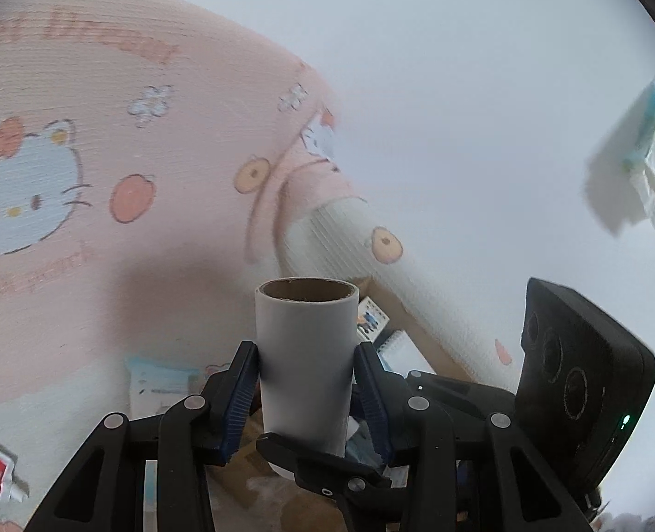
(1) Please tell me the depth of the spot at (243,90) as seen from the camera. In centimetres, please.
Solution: 34.1 cm
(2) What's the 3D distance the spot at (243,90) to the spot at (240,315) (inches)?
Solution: 13.9 in
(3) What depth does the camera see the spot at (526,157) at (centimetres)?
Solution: 40.5 cm
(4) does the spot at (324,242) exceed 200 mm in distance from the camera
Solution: Yes
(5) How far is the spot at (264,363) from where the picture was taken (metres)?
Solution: 0.108 m
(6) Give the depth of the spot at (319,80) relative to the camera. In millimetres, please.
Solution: 442 mm
